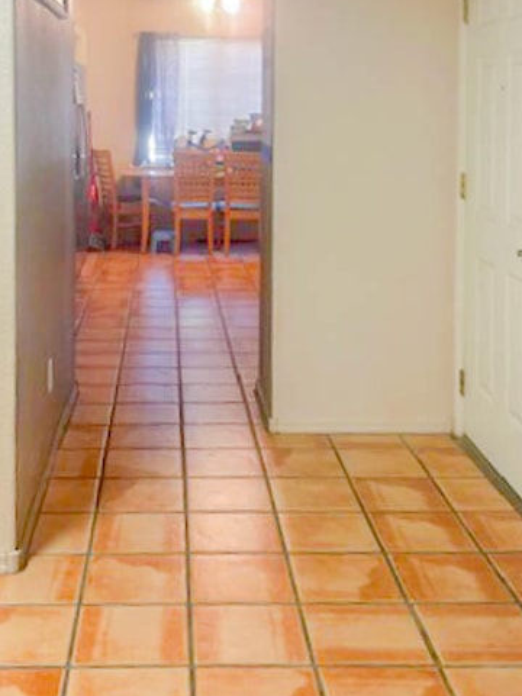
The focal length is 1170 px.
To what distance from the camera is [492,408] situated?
4.15 meters

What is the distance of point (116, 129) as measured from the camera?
36.2ft

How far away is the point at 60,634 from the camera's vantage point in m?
2.86

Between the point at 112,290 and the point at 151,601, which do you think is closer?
the point at 151,601

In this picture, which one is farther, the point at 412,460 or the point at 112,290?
the point at 112,290

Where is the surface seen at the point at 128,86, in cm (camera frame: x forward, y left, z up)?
(1103, 127, 250)

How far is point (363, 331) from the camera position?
462cm

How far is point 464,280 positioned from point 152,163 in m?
7.04

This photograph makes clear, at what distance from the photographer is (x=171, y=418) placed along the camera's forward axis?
16.0ft

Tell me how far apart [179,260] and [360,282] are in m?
5.20

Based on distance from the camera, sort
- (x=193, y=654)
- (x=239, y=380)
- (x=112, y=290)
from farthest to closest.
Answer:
(x=112, y=290)
(x=239, y=380)
(x=193, y=654)

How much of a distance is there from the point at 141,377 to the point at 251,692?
3.10 meters

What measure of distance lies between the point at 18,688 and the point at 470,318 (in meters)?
2.40

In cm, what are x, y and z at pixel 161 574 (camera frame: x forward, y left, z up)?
(324, 27, -62)

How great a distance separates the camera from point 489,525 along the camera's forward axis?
362 centimetres

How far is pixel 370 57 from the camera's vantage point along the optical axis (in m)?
4.44

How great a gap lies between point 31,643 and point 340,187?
7.65ft

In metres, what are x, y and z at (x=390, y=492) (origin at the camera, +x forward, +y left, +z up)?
(3.96, -0.44, -0.48)

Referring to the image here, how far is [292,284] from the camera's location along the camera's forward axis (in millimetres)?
4583

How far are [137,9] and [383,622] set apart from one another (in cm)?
904

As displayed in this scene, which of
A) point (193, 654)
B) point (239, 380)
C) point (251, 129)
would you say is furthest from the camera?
point (251, 129)

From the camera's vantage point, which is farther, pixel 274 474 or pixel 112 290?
pixel 112 290

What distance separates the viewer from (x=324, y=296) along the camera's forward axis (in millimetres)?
4593
